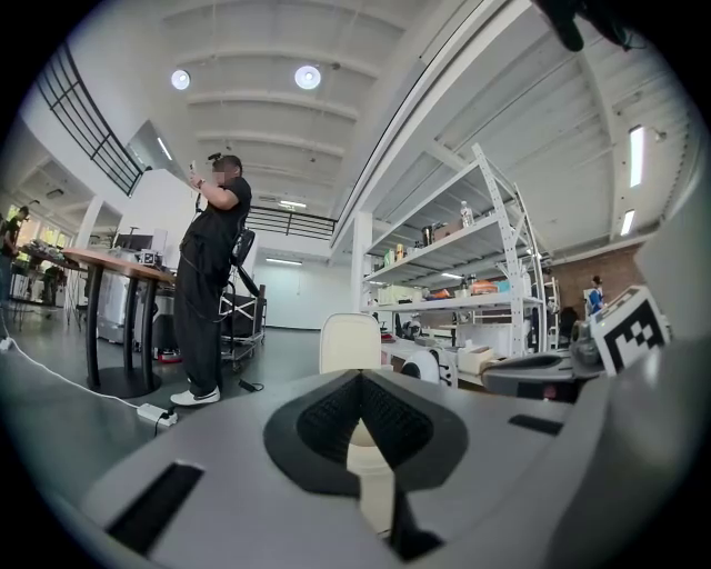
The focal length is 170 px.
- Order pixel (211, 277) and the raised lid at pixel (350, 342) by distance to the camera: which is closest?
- the raised lid at pixel (350, 342)
